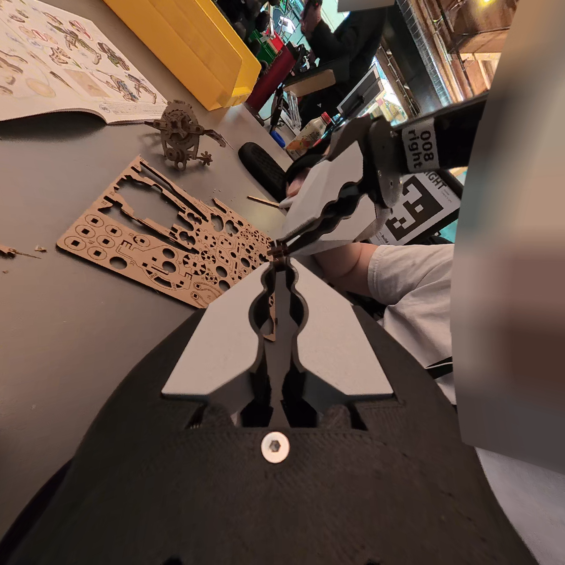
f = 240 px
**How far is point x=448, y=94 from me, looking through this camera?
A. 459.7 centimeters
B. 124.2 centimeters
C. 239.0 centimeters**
A

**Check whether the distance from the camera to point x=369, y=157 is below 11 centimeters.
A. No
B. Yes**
A

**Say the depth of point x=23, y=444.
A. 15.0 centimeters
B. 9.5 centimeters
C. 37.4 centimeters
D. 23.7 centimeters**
B

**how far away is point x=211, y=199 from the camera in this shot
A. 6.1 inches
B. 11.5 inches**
B

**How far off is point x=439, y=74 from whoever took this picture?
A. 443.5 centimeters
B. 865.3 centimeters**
A

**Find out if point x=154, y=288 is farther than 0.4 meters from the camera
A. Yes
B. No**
B

